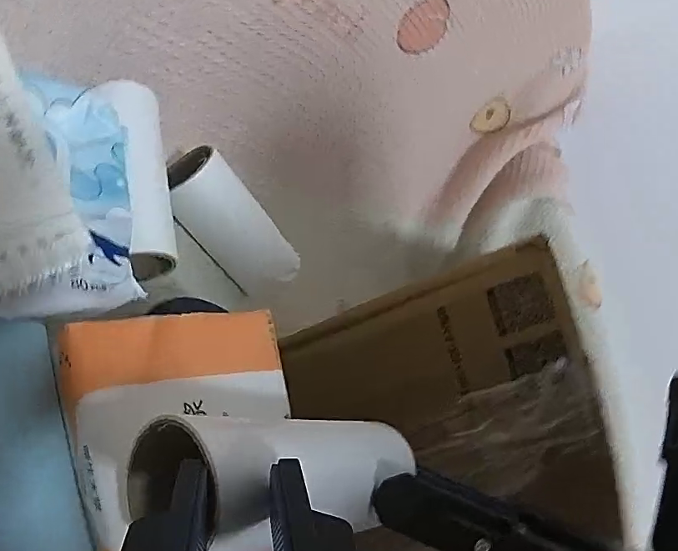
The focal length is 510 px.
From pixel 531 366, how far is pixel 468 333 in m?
0.041

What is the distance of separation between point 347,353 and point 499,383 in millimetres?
97

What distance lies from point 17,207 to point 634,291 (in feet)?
2.356

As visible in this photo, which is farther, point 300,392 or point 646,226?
point 646,226

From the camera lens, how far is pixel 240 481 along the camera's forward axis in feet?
0.387

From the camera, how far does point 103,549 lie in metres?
0.134

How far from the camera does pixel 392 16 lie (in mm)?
390

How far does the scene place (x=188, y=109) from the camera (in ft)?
1.019

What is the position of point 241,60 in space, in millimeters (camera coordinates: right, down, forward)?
(-59, -145, 318)

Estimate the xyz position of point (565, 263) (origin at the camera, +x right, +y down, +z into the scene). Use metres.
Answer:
(0.274, -0.021, 0.576)

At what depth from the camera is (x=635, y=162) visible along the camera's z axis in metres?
0.646

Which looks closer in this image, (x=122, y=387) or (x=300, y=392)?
(x=122, y=387)

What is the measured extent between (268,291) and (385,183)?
0.801 ft

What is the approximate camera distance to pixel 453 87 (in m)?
0.525

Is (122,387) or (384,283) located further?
(384,283)

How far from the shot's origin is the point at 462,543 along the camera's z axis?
0.510 feet

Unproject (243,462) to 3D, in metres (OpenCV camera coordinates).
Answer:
(-0.023, 0.047, 0.122)

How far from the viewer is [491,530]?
153mm

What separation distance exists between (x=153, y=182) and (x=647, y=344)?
0.664m

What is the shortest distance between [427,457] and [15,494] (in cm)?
22.7

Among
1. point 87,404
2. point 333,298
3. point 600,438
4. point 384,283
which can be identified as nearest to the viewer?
point 87,404

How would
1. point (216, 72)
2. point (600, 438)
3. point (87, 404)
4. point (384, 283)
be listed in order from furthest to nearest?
1. point (384, 283)
2. point (216, 72)
3. point (600, 438)
4. point (87, 404)

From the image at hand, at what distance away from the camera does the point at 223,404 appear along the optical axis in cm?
16.8
